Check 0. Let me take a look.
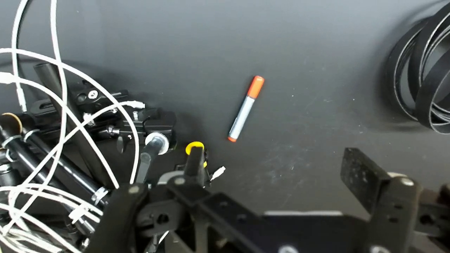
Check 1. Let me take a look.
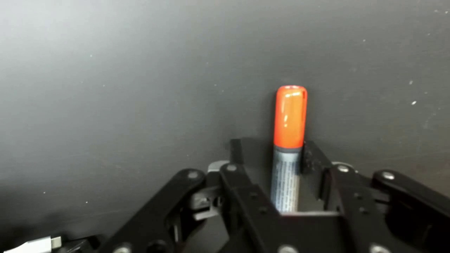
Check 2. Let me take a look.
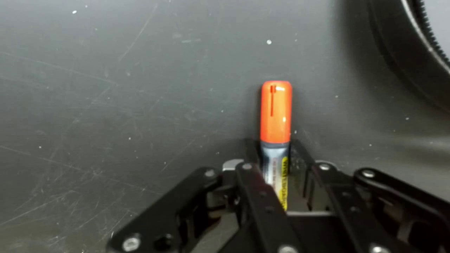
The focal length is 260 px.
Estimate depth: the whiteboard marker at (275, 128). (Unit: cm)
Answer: 15.6
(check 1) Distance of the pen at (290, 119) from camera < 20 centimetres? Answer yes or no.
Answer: Yes
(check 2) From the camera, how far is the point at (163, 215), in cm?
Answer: 9.2
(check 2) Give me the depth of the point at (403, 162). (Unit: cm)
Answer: 17.4
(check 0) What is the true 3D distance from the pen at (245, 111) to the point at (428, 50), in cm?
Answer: 30.6
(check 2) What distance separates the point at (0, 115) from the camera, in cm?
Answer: 17.7
